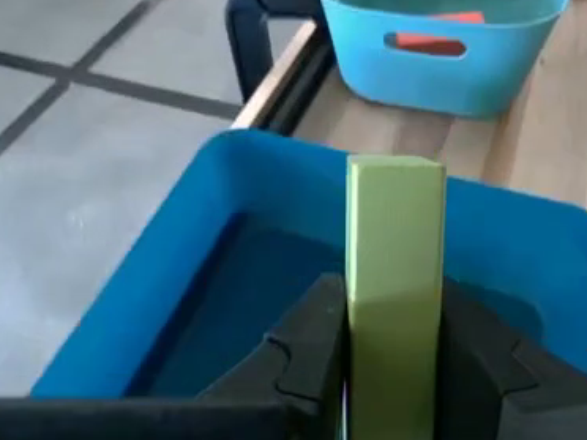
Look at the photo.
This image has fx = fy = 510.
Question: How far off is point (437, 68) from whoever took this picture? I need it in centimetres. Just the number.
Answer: 29.7

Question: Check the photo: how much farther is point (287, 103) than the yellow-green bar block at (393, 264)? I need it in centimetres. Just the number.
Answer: 25.9

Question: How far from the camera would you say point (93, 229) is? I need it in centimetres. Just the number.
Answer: 145.0

